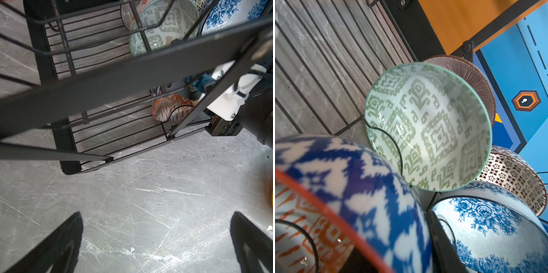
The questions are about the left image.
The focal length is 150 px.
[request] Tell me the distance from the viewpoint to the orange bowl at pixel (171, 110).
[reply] Its depth is about 28 centimetres.
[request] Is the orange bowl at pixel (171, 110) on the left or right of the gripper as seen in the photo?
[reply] Should be right.
